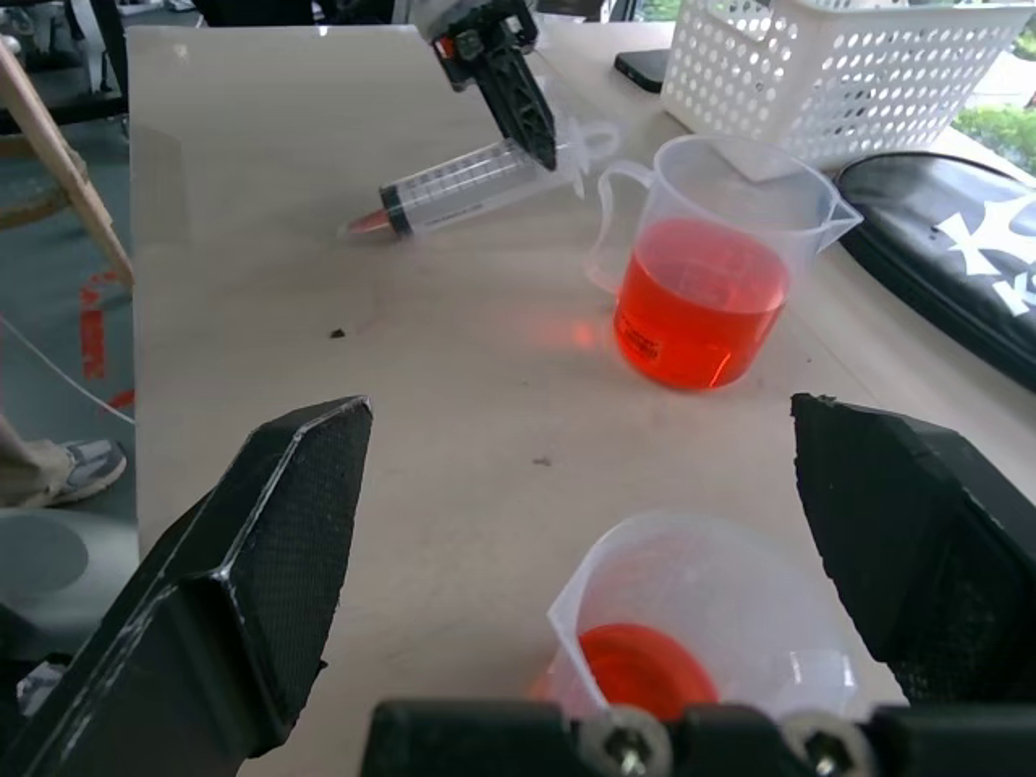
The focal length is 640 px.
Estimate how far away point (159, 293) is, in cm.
33.9
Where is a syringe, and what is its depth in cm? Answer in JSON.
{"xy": [494, 177], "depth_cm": 38.3}
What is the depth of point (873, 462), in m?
0.079
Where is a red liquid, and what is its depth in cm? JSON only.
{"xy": [703, 295], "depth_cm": 29.9}
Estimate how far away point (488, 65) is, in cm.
34.2
